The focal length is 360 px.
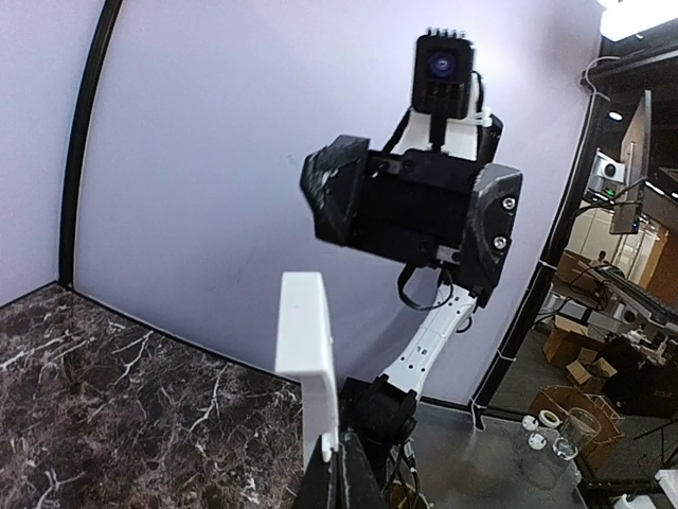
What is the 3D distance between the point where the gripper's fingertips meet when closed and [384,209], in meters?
0.159

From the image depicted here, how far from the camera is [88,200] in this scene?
0.709 m

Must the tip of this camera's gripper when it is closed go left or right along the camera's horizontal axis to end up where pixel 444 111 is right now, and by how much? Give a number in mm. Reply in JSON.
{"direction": "right", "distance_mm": 65}

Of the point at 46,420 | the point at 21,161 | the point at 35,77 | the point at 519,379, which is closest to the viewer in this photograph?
the point at 46,420

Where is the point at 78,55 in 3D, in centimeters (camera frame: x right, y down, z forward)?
(-53.9, -42.9, 56.7)

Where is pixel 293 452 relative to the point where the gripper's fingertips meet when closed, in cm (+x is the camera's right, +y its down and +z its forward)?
(-5.8, 24.4, 40.5)

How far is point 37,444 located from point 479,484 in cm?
68.4

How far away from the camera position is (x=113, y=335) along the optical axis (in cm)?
60.9

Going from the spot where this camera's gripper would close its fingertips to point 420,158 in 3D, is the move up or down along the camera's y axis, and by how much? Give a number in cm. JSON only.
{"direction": "up", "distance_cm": 11.1}

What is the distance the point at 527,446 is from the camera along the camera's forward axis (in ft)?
2.021

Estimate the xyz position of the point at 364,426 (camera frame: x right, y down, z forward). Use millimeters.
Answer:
(47, 233, 459)

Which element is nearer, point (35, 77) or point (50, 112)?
point (35, 77)

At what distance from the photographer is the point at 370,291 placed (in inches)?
26.64

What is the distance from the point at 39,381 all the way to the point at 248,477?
363 millimetres

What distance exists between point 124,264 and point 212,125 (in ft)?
1.219

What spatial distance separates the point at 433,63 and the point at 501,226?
0.101 metres

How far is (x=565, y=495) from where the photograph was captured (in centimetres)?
48.6

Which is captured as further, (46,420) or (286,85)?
(286,85)

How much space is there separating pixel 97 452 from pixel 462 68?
563mm

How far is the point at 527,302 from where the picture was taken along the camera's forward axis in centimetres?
63.0

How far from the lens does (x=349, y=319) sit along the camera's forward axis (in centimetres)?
69.9

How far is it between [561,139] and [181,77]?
28.81 inches

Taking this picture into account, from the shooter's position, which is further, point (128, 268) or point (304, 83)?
point (128, 268)

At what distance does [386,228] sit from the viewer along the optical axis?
0.720ft

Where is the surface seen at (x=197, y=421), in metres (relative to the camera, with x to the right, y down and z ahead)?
(-0.204, 0.254, 0.495)

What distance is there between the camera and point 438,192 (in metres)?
0.209

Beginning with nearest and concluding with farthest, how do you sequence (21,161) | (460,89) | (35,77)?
(460,89) < (35,77) < (21,161)
